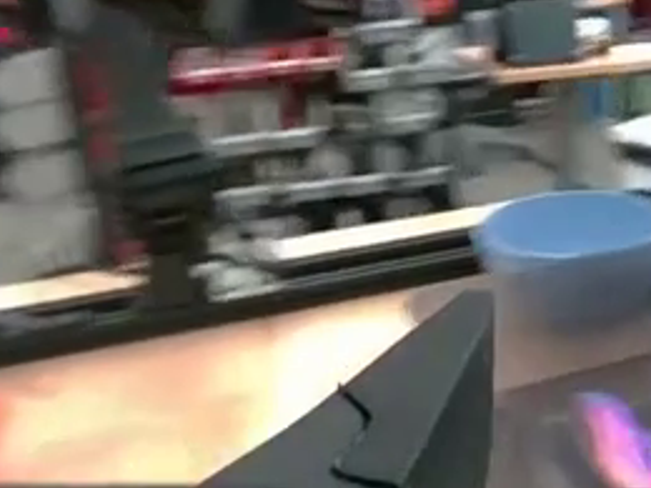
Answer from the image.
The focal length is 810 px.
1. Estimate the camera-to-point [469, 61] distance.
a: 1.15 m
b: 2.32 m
b: 2.32 m
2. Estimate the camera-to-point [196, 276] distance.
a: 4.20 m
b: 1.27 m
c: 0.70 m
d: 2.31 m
c: 0.70 m
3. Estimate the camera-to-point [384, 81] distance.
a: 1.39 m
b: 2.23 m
b: 2.23 m
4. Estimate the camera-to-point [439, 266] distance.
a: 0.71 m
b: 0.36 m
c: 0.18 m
a: 0.71 m
